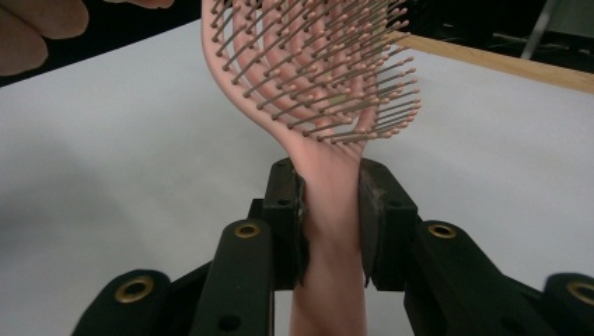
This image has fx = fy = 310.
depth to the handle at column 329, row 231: 88mm.
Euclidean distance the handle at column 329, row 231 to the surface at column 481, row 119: 272mm.
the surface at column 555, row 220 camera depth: 205mm.
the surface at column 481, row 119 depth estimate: 291mm.
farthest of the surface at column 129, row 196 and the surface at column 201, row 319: The surface at column 129, row 196.
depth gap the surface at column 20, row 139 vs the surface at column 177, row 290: 252mm.
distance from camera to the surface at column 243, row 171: 260mm.
